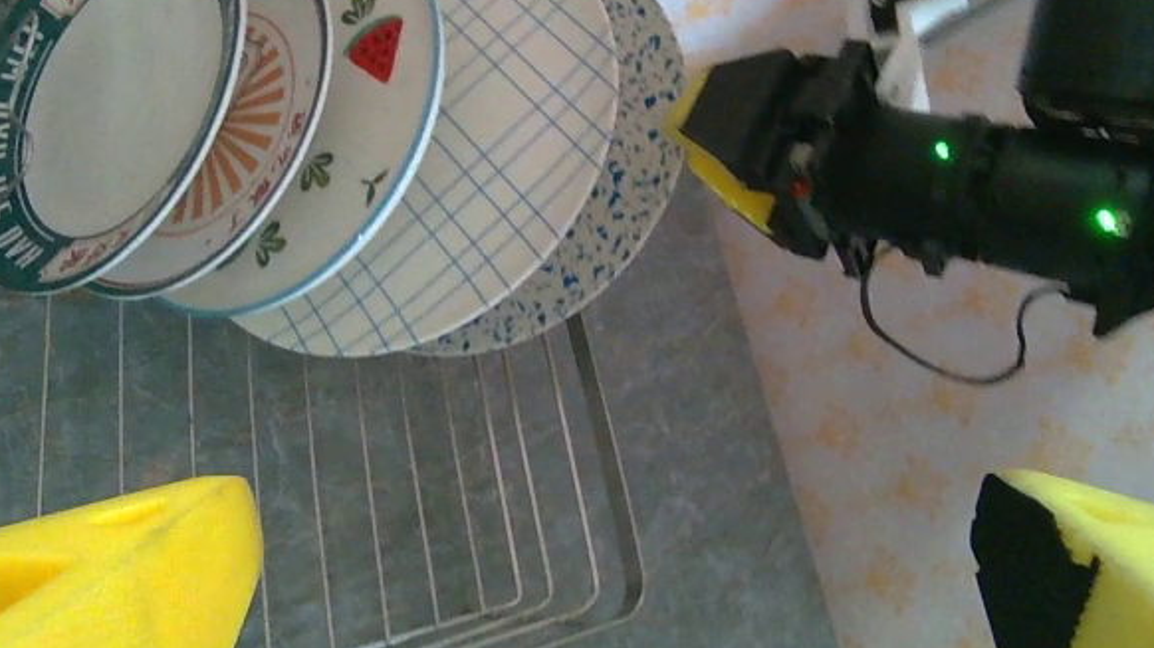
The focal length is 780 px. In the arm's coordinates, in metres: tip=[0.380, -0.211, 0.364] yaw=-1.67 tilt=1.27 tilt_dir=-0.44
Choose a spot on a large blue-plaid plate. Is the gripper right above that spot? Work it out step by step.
Large blue-plaid plate: pixel (504, 125)
Where the gripper would land: below the image
Offset right in the image ≈ 0.088 m
Offset up in the image ≈ 0.248 m
Image right, in the arm's axes = (cos(yaw), sin(yaw)) = (cos(-1.67), sin(-1.67)) = (-0.099, -0.995)
Image up, in the arm's axes = (-sin(yaw), cos(yaw)) = (0.995, -0.099)
Move = offset right × image right + offset up × image up = 0.088 × (-0.099, -0.995) + 0.248 × (0.995, -0.099) = (0.238, -0.112) m
Target = tip + move = (0.380, -0.211) + (0.238, -0.112) = (0.618, -0.323) m
Length of the move = √(0.238² + (-0.112)²) = 0.263 m
Lined up (within 0.02 m)? 0.263 ≥ 0.02, so no
